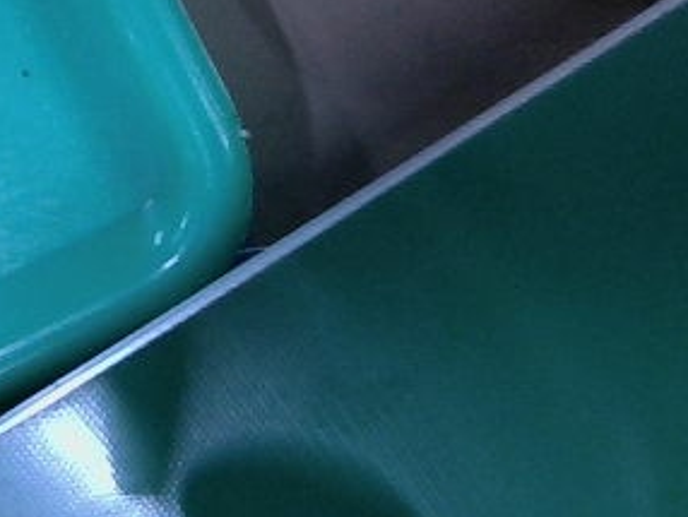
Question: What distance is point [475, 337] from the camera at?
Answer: 162 millimeters.

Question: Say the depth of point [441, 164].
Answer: 158 millimeters.

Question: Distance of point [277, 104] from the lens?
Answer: 226 millimeters.

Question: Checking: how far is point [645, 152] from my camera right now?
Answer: 156 millimeters.

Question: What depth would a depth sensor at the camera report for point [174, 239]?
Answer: 207 millimeters.

